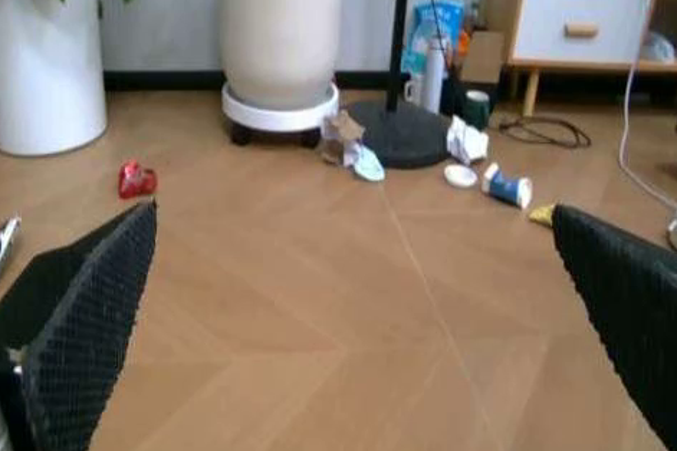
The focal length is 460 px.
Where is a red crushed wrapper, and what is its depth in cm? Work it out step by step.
Position in the image: (138, 180)
Edge pixels: (118, 179), (157, 179)
Size in the image = 157 - 118 = 39 px
Physical size ≈ 10.8 cm
Distance from the camera = focal length · physical size / size in the image = 460 · 10.8 / 39 = 127.4 cm
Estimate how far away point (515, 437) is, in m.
0.727
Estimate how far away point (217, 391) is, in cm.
77.4
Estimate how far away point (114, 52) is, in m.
1.825
